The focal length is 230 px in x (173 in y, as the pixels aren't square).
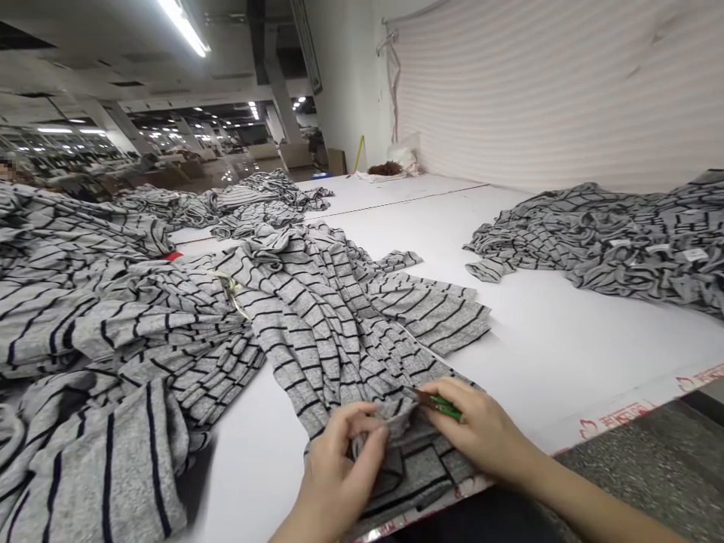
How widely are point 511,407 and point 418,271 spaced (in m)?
0.421

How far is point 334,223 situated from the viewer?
1102 mm

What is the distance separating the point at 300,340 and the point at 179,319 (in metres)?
0.208

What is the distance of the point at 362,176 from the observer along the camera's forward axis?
6.140 ft

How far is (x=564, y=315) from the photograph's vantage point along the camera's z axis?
48.7 centimetres

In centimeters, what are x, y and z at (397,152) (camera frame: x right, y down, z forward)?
(28.5, -124.4, 184.7)

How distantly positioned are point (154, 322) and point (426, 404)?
1.395 ft

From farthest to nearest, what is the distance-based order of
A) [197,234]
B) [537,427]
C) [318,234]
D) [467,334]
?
[197,234]
[318,234]
[467,334]
[537,427]

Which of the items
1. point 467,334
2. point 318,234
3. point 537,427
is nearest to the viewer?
point 537,427

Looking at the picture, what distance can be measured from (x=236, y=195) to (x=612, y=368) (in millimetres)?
1606

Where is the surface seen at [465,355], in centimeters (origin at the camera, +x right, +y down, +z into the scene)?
(19.1, 20.4, 42.7)

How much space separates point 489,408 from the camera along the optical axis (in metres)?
0.232

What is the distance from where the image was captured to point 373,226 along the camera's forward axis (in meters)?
1.025

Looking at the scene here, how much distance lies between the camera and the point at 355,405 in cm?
24.4

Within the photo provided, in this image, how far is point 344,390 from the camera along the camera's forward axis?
327 millimetres

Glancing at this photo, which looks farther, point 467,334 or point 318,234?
point 318,234

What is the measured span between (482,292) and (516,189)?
1.071 meters

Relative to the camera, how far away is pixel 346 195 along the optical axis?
4.926 feet

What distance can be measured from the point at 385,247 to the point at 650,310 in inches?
26.06

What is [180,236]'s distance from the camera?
1.225 m

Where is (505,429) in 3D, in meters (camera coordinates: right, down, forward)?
(0.136, 0.199, 0.222)
